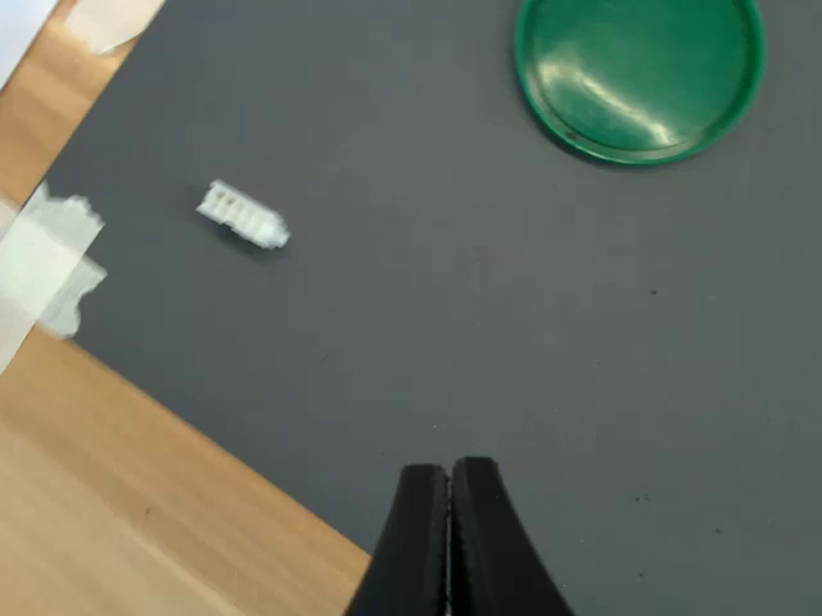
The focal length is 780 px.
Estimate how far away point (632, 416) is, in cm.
28.0
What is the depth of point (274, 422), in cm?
28.8
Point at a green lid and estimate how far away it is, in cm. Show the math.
Location: (638, 72)
Edges: (519, 82), (759, 82)
Span in the image = 759 − 519 = 240 px
Real span ≈ 8.5 cm
Distance = focal length × real span / span in the image = 780 × 8.5 / 240 = 27.6 cm
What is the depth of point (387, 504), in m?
0.284
